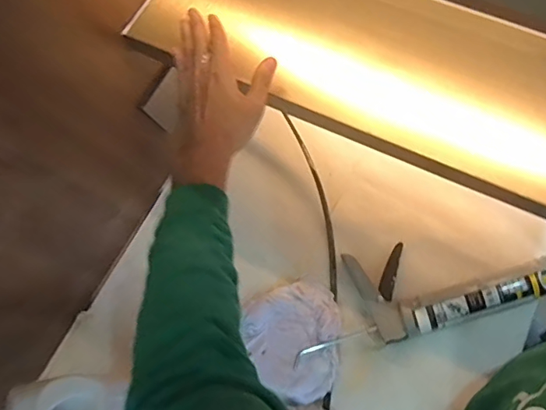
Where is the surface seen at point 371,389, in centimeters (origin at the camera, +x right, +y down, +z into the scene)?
(13.5, 25.1, 65.4)

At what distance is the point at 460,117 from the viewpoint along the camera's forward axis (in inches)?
31.70

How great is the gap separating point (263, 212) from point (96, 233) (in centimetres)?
24.0

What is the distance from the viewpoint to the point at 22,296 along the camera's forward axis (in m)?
0.743

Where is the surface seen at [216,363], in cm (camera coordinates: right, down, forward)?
(-3.6, 11.1, 36.1)

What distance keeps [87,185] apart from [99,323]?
228mm

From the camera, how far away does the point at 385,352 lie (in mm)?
657

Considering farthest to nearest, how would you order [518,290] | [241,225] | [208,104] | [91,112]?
[241,225]
[91,112]
[518,290]
[208,104]

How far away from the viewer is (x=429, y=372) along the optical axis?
2.089ft

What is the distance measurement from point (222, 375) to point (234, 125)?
11.27 inches

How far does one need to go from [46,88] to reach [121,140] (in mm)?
136

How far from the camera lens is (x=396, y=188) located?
0.748 metres

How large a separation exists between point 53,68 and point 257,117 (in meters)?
0.239

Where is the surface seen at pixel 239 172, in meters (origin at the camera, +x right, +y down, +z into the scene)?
(-0.047, -0.053, 0.831)

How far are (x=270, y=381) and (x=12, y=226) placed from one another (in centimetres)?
37.1

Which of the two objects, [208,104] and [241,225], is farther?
[241,225]

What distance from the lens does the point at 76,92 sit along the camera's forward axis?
666 millimetres

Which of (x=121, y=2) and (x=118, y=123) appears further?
(x=118, y=123)

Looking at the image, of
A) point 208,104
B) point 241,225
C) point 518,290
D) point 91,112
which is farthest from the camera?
point 241,225

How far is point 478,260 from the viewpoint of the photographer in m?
0.678

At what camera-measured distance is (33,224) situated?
698mm

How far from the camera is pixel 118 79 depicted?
0.702 meters
